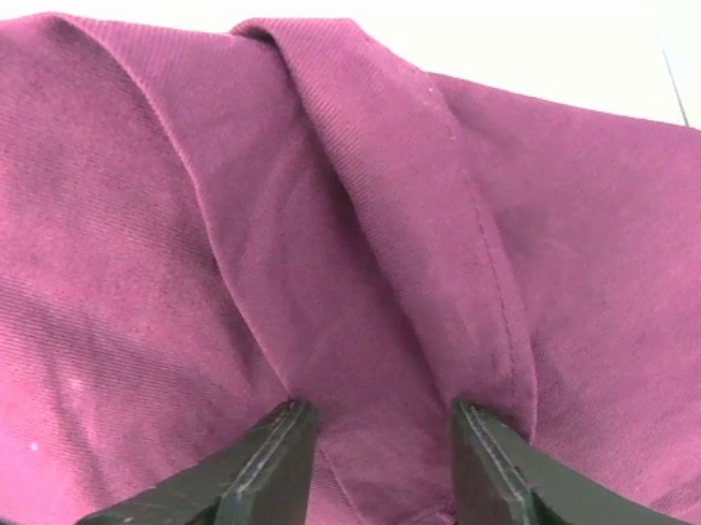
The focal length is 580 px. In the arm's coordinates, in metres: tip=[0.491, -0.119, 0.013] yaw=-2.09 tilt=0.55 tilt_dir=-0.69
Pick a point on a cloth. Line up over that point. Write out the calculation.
Cloth: at (184, 230)
Going straight down, the gripper lands at: (368, 401)
Error right in the picture: about -0.045 m
Error up in the picture: about 0.045 m
Picture right, in the arm's axes = (cos(yaw), sin(yaw)) = (cos(-2.09), sin(-2.09)) = (-0.496, -0.868)
Picture up, in the arm's axes = (-sin(yaw), cos(yaw)) = (0.868, -0.496)
Move = error right * picture right + error up * picture up = -0.045 * (-0.496, -0.868) + 0.045 * (0.868, -0.496) = (0.061, 0.017) m
Target = tip + move = (0.491, -0.119) + (0.061, 0.017) = (0.552, -0.102) m
Length of the move = sqrt(0.061^2 + 0.017^2) = 0.063 m
Lined up to begin with (within 0.02 m)? 0.063 >= 0.02, so no
